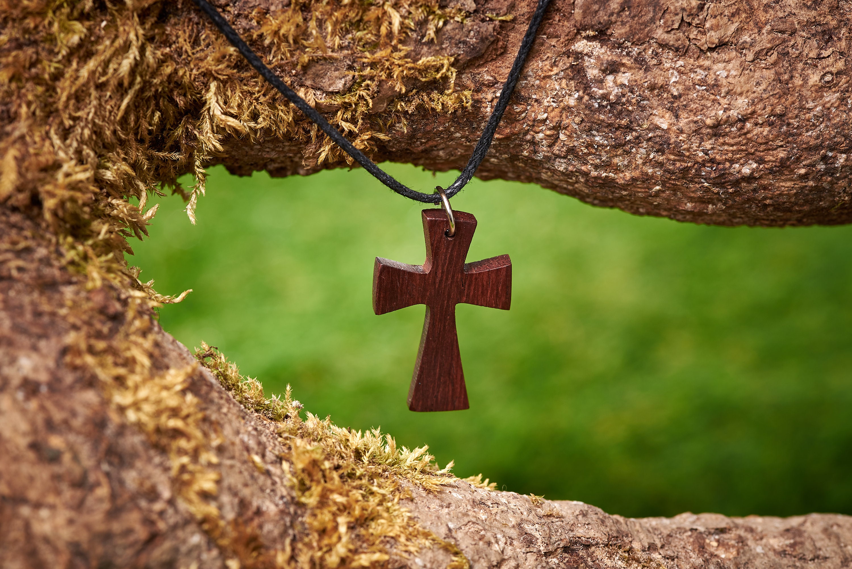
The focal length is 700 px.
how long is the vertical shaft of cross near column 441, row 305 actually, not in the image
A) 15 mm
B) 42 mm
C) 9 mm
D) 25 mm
B
